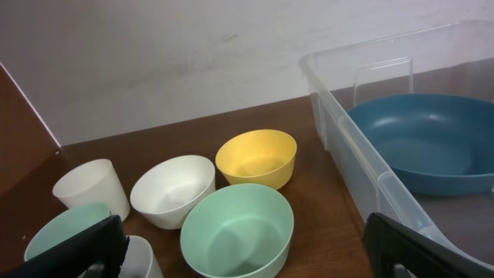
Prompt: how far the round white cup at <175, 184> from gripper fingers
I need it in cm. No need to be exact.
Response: 32 cm

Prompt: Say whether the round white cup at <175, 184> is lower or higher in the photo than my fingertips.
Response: higher

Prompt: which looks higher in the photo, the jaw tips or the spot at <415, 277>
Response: the jaw tips

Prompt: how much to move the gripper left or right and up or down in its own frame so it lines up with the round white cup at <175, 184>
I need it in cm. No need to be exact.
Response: left 11 cm, then down 16 cm

